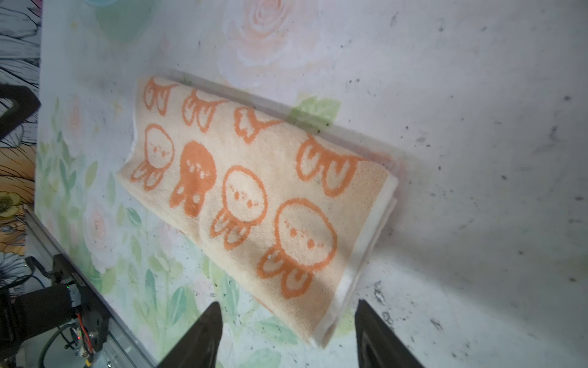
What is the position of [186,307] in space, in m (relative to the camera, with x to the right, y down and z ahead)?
(-0.116, 0.121, 0.232)

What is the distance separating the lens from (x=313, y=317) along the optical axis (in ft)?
0.440

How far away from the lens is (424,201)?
123 millimetres

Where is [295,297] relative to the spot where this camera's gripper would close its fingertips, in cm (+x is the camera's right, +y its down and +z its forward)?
(0.5, 1.7, 4.7)

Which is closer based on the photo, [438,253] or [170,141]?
[438,253]

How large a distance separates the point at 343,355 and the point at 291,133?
6.04 inches

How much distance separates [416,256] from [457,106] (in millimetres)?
84

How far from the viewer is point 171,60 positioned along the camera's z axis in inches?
8.80

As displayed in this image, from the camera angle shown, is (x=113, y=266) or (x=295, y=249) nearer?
(x=295, y=249)

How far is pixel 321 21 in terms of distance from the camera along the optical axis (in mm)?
147

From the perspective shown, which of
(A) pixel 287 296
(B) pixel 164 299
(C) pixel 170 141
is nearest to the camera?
(A) pixel 287 296

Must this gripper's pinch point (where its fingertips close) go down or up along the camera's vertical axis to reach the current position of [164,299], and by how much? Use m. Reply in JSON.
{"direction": "down", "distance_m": 0.070}

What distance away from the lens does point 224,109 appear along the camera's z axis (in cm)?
16.1

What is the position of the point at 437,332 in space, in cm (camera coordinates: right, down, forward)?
(8.9, 7.8, 12.4)

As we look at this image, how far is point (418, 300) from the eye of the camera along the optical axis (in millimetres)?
127

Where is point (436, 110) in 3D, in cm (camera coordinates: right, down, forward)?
(8.5, -4.4, 11.9)

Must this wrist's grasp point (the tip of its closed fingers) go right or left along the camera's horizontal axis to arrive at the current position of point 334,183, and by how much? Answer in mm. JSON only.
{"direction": "right", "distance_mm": 27}

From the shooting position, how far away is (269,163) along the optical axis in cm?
14.5

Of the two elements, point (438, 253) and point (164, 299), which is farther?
point (164, 299)

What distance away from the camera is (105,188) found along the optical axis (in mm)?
304

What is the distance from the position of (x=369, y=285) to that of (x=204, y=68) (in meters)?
0.229

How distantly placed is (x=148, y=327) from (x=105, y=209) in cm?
17.3

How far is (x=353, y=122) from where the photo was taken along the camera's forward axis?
14.0 cm

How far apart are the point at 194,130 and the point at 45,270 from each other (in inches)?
19.59

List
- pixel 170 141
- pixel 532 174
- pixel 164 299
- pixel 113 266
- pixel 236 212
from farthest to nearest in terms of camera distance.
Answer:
pixel 113 266, pixel 164 299, pixel 170 141, pixel 236 212, pixel 532 174

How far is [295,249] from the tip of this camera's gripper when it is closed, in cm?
5.5

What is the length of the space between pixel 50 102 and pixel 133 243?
338 millimetres
